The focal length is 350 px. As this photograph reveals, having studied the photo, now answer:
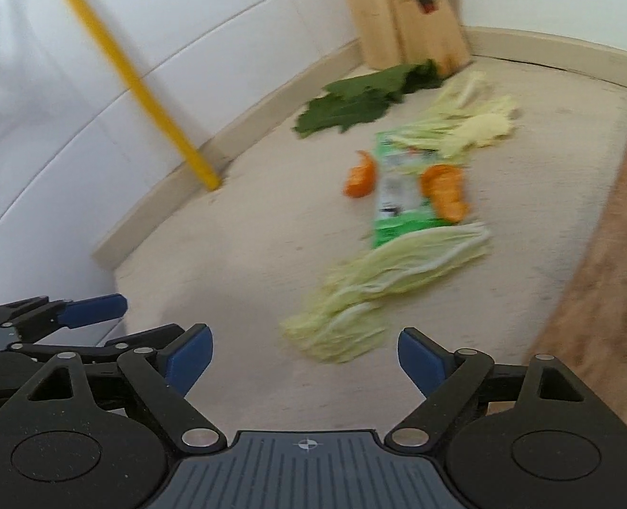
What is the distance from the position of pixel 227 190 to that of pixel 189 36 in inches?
8.31

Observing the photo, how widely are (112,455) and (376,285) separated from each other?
0.196 meters

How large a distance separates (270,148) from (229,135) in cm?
6.4

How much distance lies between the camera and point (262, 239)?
33.3 centimetres

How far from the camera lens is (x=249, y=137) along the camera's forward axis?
470 mm

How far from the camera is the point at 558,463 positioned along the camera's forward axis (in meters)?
0.040

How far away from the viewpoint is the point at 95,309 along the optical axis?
22.1 centimetres

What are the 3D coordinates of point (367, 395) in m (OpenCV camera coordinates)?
(0.032, 0.084, 0.198)

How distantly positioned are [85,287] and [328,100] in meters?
0.438

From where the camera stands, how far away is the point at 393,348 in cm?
21.0

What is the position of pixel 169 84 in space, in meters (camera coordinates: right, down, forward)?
(-0.182, -0.215, 0.389)

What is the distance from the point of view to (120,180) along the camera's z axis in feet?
1.336

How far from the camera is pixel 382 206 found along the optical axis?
279 millimetres

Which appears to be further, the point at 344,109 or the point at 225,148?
the point at 225,148

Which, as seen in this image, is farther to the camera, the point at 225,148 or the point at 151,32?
the point at 225,148

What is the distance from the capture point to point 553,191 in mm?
223

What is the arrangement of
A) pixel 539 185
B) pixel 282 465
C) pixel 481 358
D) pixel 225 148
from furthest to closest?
pixel 225 148 > pixel 539 185 > pixel 481 358 > pixel 282 465

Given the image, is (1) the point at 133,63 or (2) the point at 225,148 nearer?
(1) the point at 133,63

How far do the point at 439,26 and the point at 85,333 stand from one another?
0.650 metres

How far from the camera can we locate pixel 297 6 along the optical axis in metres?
0.426

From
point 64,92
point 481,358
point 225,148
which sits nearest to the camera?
point 481,358

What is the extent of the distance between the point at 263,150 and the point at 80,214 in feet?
0.854

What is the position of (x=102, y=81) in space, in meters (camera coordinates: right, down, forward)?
(-0.254, -0.208, 0.338)
